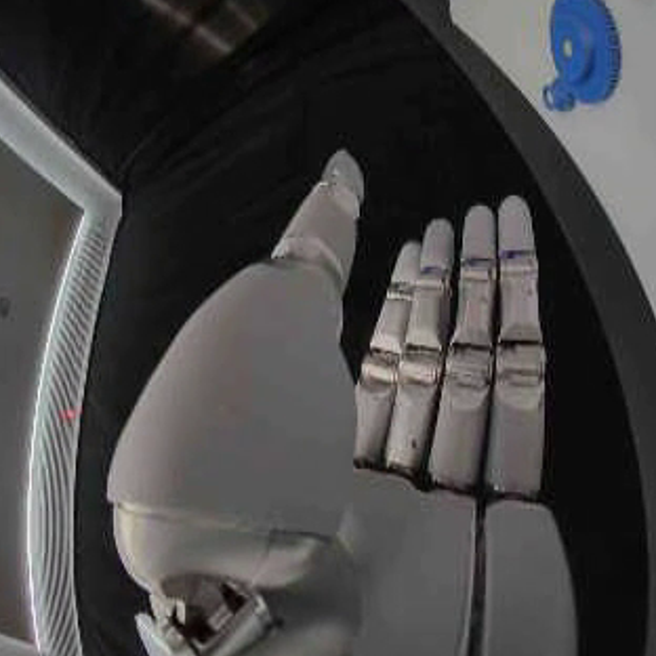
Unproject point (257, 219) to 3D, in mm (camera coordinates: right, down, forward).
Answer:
(-252, -306, 956)

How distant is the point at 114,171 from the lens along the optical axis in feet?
4.44

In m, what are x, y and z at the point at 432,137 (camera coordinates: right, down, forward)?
(0.330, -0.472, 0.771)

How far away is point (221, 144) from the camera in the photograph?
118.3cm

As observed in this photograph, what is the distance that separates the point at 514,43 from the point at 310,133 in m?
0.91

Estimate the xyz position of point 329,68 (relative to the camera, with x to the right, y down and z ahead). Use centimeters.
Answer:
(0.8, -90.8, 103.2)

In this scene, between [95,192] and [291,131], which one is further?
[95,192]

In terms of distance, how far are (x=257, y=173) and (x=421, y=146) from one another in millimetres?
622

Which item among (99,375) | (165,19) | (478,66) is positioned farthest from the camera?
(99,375)

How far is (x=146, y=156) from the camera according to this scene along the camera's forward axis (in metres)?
1.33

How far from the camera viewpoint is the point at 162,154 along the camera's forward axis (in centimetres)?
134.4

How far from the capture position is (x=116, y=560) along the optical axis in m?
0.82

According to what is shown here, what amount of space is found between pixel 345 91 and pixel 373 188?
434 millimetres

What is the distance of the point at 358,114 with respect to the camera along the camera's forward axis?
901mm

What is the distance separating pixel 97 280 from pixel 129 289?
34.9cm

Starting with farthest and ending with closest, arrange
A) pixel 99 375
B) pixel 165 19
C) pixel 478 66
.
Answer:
pixel 99 375
pixel 165 19
pixel 478 66

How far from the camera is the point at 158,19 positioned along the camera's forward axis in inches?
30.90

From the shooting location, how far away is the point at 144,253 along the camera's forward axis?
1205mm

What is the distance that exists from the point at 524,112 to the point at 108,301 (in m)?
1.72

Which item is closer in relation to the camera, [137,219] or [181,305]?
[181,305]

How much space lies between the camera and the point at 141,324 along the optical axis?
1067 millimetres

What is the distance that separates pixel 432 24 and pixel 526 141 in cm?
28.0

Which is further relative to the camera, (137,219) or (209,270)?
(137,219)
